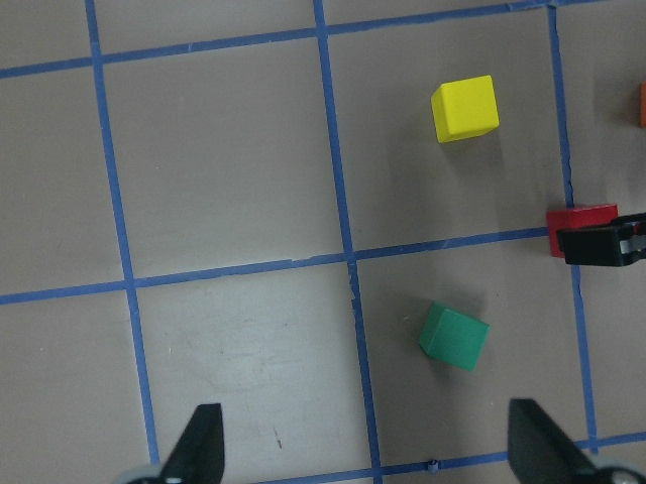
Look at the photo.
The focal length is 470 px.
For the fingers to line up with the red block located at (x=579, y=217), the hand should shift twenty-three centimetres right.
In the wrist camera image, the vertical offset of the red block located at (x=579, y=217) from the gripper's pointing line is five centimetres up.
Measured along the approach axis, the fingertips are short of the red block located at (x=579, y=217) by thirty centimetres.
